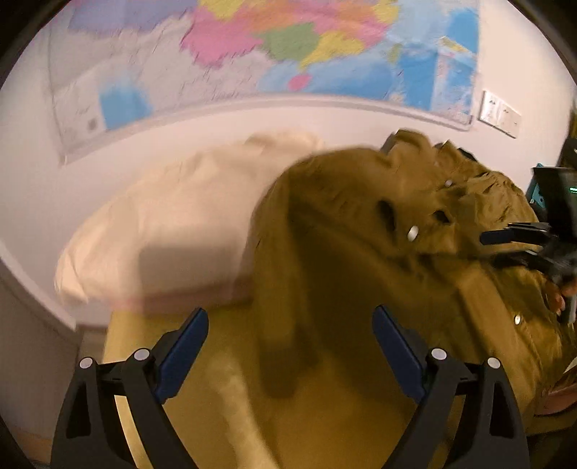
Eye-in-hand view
pixel x=413, y=364 depth estimate: 6.7 cm
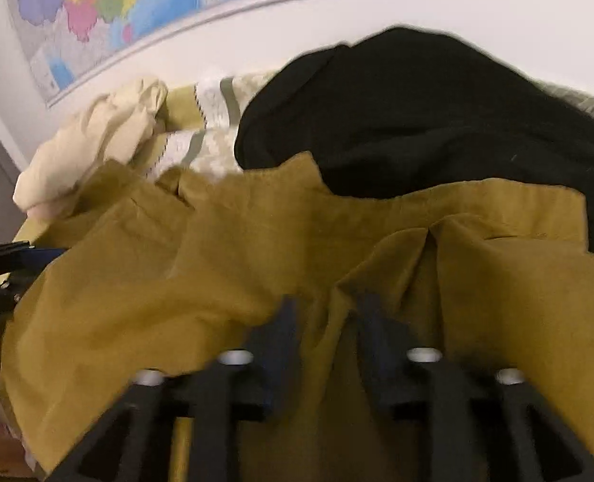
pixel x=110, y=75 depth estimate: 42.0 cm
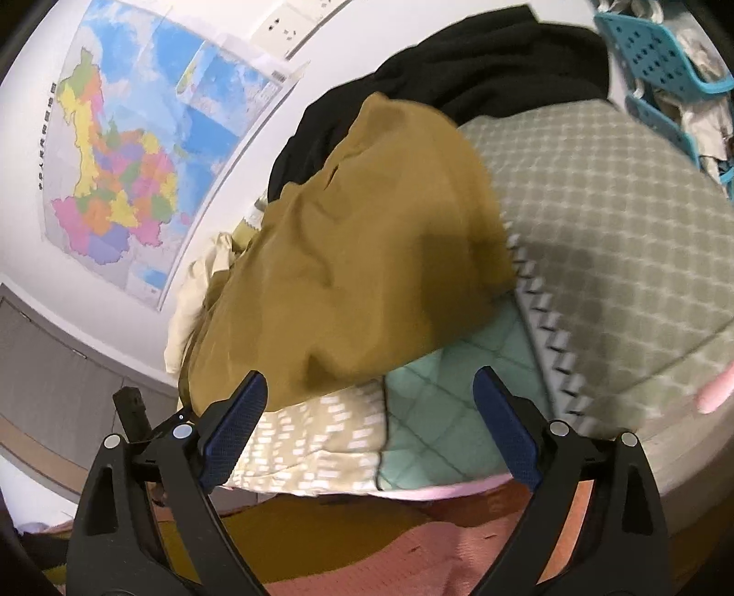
pixel x=258, y=383 depth estimate: 9.6 cm
